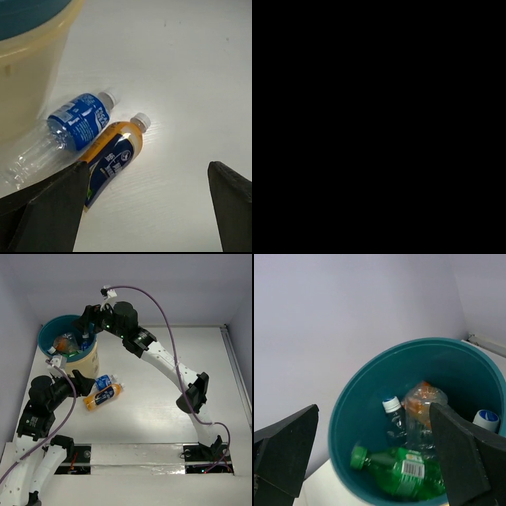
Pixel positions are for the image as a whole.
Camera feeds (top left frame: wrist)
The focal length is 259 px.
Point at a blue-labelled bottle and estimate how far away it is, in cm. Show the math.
Pixel: (73, 124)
Opposite edges: (9, 184), (110, 89)
Span in the image = √((110 − 9)² + (184 − 89)²) = 139 px
Actual span ≈ 19.9 cm
Distance = focal length × actual span ÷ span in the image = 259 × 19.9 ÷ 139 = 37.1 cm
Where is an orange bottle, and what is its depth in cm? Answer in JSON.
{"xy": [113, 159], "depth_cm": 35.4}
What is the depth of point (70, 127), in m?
0.340
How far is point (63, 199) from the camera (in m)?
0.111
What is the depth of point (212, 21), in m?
0.631
